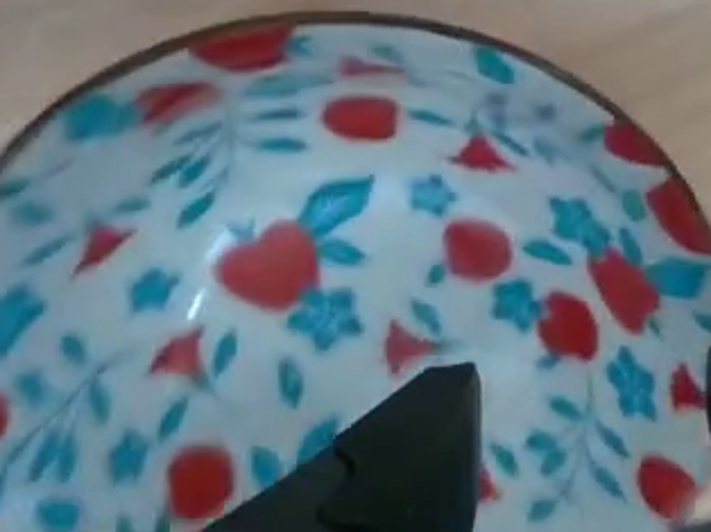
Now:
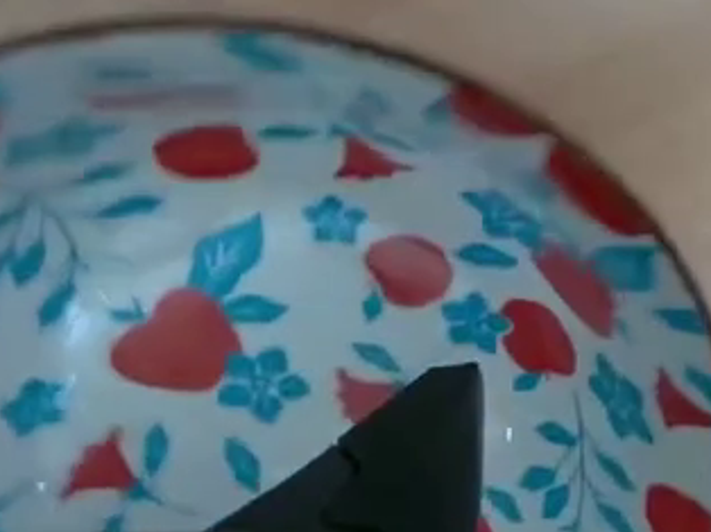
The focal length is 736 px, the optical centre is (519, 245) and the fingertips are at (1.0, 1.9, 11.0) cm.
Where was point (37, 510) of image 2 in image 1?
[129, 378]
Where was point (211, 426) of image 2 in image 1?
[275, 343]
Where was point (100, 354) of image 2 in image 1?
[209, 260]
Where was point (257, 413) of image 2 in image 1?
[314, 341]
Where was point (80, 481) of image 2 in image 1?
[162, 364]
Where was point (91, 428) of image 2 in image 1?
[183, 322]
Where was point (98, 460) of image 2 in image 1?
[179, 350]
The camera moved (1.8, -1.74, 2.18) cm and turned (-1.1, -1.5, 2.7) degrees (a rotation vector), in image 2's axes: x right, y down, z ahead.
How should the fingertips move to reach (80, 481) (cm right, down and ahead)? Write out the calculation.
In image 1: (162, 364)
Lens distortion: small
Corrected for the turn = (162, 364) rotated by (1.1, 1.5, -2.7) degrees = (192, 364)
Disparity in y = 364 - 481 = -117 px
Pixels from centre = 364 - 245 = 119 px
Depth = (focal length * move down - pixels from centre * move ahead) / disparity = (736 * (-1.74) - 119 * 2.18) / (-117) = (-1280.64 - 259.42) / (-117) = -1540.06 / (-117) = 13.2 cm
Right of the camera = (x - centre x) * depth / focal length = (80 - 519) * 13.2 / 736 = -7.9 cm
Down from the camera = (y - centre y) * depth / focal length = (481 - 245) * 13.2 / 736 = 4.2 cm
Offset = (right, down, depth) - fingertips = (-7.9, 4.2, 13.2) - (1.0, 1.9, 11.0) = (-8.9, 2.3, 2.2) cm
If I closed now, would that point be between the fingertips? no
